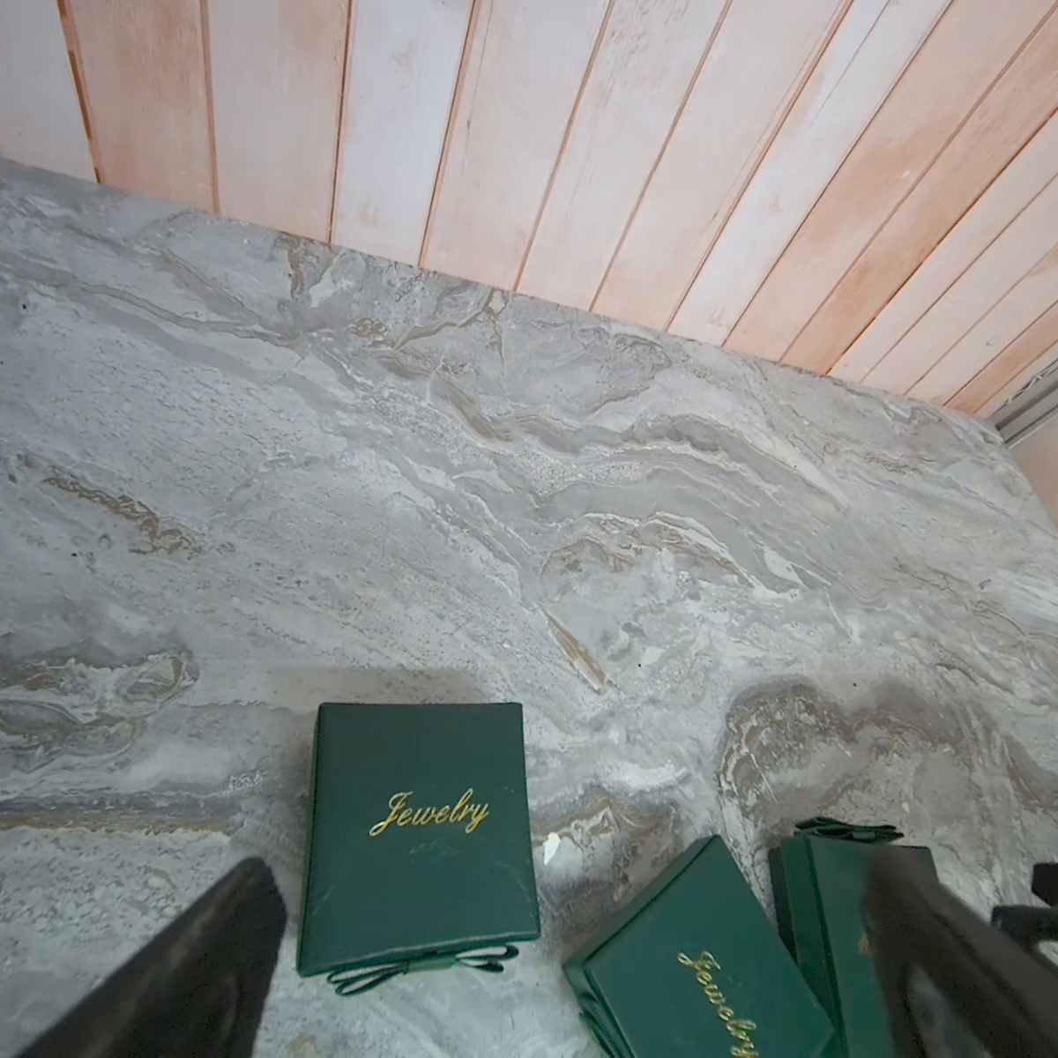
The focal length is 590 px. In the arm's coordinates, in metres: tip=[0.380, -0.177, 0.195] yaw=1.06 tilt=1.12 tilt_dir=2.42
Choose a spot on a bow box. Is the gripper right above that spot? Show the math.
Bow box: pixel (418, 879)
Where the gripper would land: (411, 934)
Error right in the image ≈ 0.000 m
Error up in the image ≈ 0.016 m
Image right, in the arm's axes = (cos(yaw), sin(yaw)) = (cos(1.06), sin(1.06)) = (0.489, 0.872)
Image up, in the arm's axes = (-sin(yaw), cos(yaw)) = (-0.872, 0.489)
Move = error right × image right + error up × image up = 0.000 × (0.489, 0.872) + 0.016 × (-0.872, 0.489) = (-0.014, 0.008) m
Target = tip + move = (0.380, -0.177) + (-0.014, 0.008) = (0.366, -0.169) m
Distance to move = √((-0.014)² + 0.008²) = 0.016 m
Lined up (within 0.02 m)? 0.016 < 0.02, so yes
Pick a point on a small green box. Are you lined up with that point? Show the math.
Small green box: pixel (817, 868)
Where the gripper would land: (411, 934)
Error right in the image ≈ 0.187 m
Error up in the image ≈ 0.027 m
Image right, in the arm's axes = (cos(yaw), sin(yaw)) = (cos(1.06), sin(1.06)) = (0.489, 0.872)
Image up, in the arm's axes = (-sin(yaw), cos(yaw)) = (-0.872, 0.489)
Move = error right × image right + error up × image up = 0.187 × (0.489, 0.872) + 0.027 × (-0.872, 0.489) = (0.068, 0.176) m
Target = tip + move = (0.380, -0.177) + (0.068, 0.176) = (0.448, -0.001) m
Distance to move = √(0.068² + 0.176²) = 0.189 m
Lined up (within 0.02 m)? 0.189 ≥ 0.02, so no
